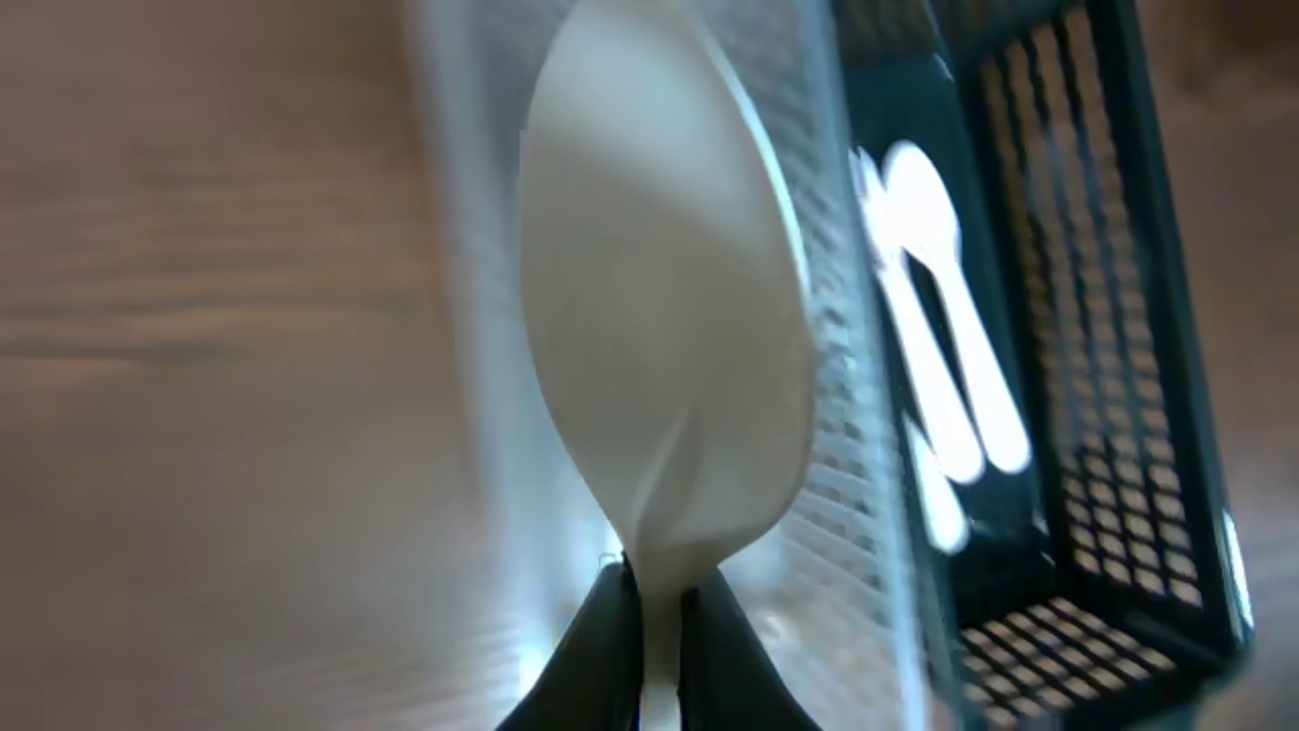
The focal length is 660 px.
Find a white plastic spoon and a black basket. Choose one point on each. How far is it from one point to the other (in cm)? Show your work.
White plastic spoon: at (918, 191), depth ≈ 30.7 cm
Black basket: at (1099, 622), depth ≈ 29.5 cm
Difference across the image ≈ 21.2 cm
Depth difference = 30.7 − 29.5 = 1.2 cm
Distance = √(difference across the image² + depth difference²) = √(21.2² + 1.2²) = 21.2 cm
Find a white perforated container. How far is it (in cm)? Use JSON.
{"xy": [823, 587], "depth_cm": 28.9}
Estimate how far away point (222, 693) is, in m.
0.267
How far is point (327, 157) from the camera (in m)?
0.268
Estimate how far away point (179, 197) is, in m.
0.258
